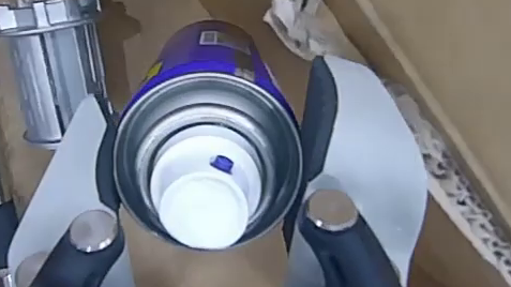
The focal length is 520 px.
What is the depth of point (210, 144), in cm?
9.7
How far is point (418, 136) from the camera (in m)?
0.14
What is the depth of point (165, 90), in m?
0.10
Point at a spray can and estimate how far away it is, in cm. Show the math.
Location: (207, 140)
Edge pixels: (117, 190), (283, 96)
Apparent size = √((283 - 117)² + (190 - 96)²) = 191 px
Physical size ≈ 3.8 cm
Distance = focal length × physical size / apparent size = 520 × 3.8 / 191 = 10.3 cm
